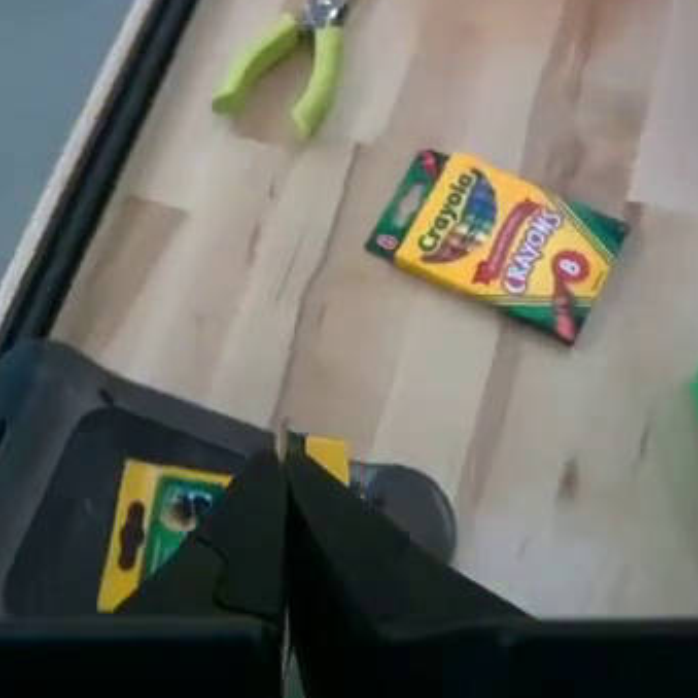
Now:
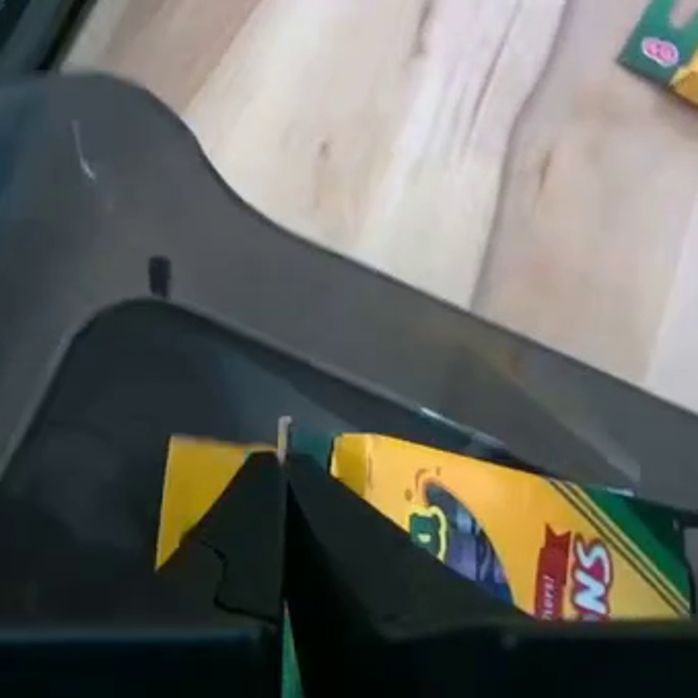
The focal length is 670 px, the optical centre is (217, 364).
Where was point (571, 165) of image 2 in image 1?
[336, 312]
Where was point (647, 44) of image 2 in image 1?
[381, 238]
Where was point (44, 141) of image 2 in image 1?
[59, 331]
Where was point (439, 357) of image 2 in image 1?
[258, 425]
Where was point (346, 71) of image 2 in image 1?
[212, 274]
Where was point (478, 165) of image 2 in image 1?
[283, 318]
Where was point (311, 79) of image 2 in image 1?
[193, 281]
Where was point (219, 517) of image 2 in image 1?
on the gripper
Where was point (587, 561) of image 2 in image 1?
hidden
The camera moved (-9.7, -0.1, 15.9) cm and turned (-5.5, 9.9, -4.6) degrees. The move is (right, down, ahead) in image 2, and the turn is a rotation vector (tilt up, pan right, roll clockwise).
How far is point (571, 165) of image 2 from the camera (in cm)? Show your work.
Match in image 1: (336, 312)
Lens distortion: small
Corrected for the turn = (336, 312) rotated by (5.5, -9.9, 4.6) degrees = (226, 253)
Parallax in x = 226 - 571 = -345 px
Pixels from centre = 226 - 217 = 9 px
Depth = (focal length · move right - pixels from centre · move ahead) / parallax = (670 · (-9.7) - 9 · 15.9) / (-345) = (-6499 - 143.1) / (-345) = -6642.1 / (-345) = 19.3 cm
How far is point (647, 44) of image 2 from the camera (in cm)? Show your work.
Match in image 1: (381, 238)
Lens distortion: small
Corrected for the turn = (381, 238) rotated by (5.5, -9.9, 4.6) degrees = (276, 183)
Parallax in x = 276 - 647 = -371 px
Pixels from centre = 276 - 217 = 59 px
Depth = (focal length · move right - pixels from centre · move ahead) / parallax = (670 · (-9.7) - 59 · 15.9) / (-371) = (-6499 - 938.1) / (-371) = -7437.1 / (-371) = 20.0 cm
